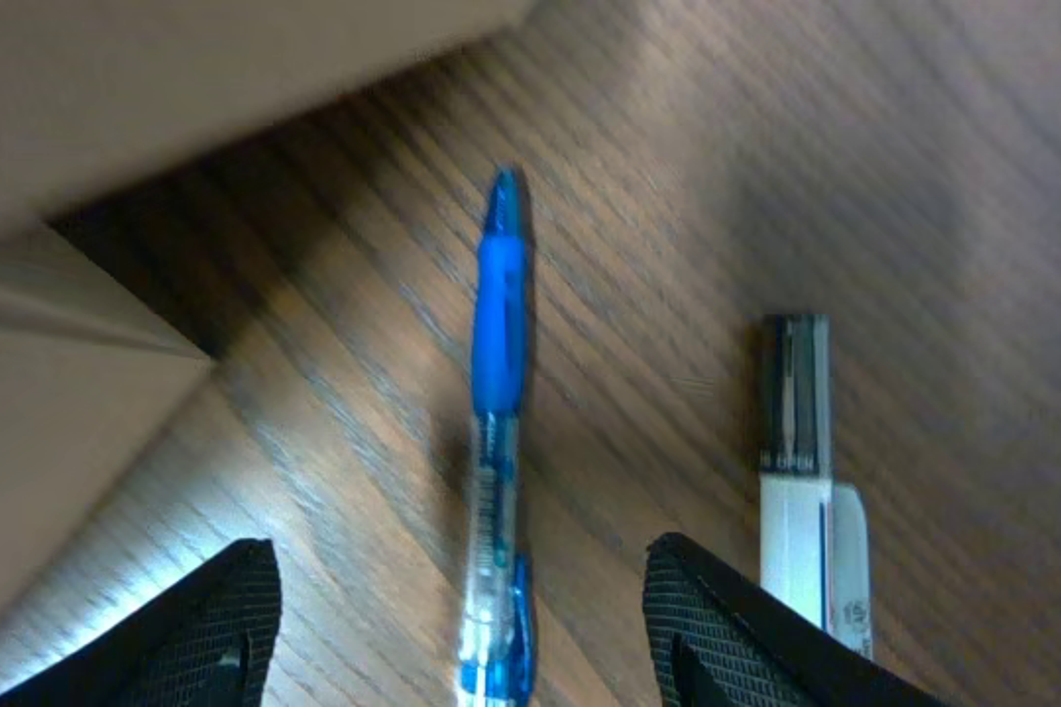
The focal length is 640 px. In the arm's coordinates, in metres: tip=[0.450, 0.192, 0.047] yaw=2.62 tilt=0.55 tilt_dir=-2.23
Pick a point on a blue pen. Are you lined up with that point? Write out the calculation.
Blue pen: at (498, 647)
Where the gripper would land: (436, 526)
Gap right in the picture: about 0.013 m
Gap up in the picture: about -0.025 m
Picture right, in the arm's axes = (cos(yaw), sin(yaw)) = (cos(2.62), sin(2.62)) = (-0.867, 0.498)
Picture up, in the arm's axes = (-sin(yaw), cos(yaw)) = (-0.498, -0.867)
Move = gap right * picture right + gap up * picture up = 0.013 * (-0.867, 0.498) + (-0.025) * (-0.498, -0.867) = (0.001, 0.028) m
New position = tip + move = (0.450, 0.192) + (0.001, 0.028) = (0.451, 0.220) m
Distance to move = sqrt(0.001^2 + 0.028^2) = 0.028 m
Lined up (within 0.02 m)? 0.028 >= 0.02, so no
